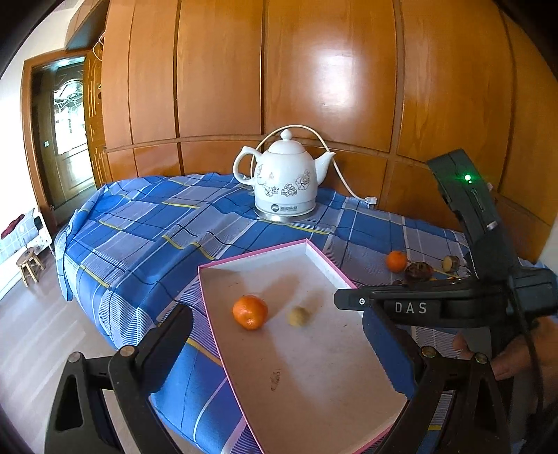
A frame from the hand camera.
Is it correct to say that the white electric kettle at x=287, y=177 sits farther from the camera than the orange at x=250, y=309? Format: JSON
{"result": "yes"}
In a selfie-style mirrored version of this photo, is the cloth at x=130, y=253 on the left side? Format: JSON
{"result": "no"}
